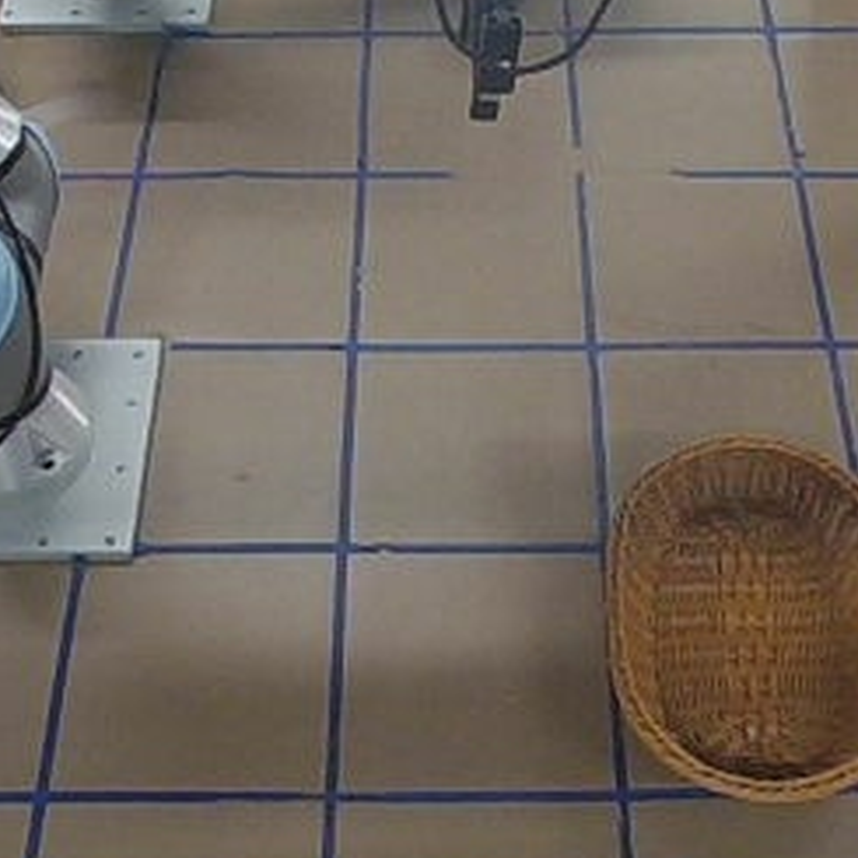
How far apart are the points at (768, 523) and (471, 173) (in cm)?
55.0
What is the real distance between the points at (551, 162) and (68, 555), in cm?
68.9
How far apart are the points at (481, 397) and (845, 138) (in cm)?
54.9
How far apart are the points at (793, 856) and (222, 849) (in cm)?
46.1
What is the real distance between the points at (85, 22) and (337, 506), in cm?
76.7
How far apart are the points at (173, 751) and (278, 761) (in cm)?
9.0
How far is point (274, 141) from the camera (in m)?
1.447
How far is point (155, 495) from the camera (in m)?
1.212
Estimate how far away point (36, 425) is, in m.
1.144
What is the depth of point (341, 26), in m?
1.550
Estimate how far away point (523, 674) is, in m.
1.119
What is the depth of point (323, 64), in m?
1.514
